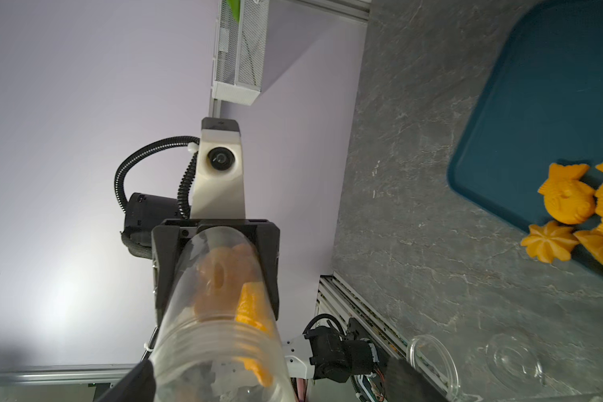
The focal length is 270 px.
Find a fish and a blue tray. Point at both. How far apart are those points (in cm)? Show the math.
Fish: at (568, 195), depth ≈ 26.4 cm
Blue tray: at (562, 108), depth ≈ 28.7 cm
Offset in the image plane ≈ 9.1 cm
Depth offset = 28.7 - 26.4 = 2.3 cm
Straight-line distance = √(offset in the image plane² + depth offset²) = √(9.1² + 2.3²) = 9.4 cm
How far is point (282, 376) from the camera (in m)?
0.106
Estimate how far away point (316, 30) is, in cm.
70.8
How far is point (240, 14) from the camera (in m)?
0.615
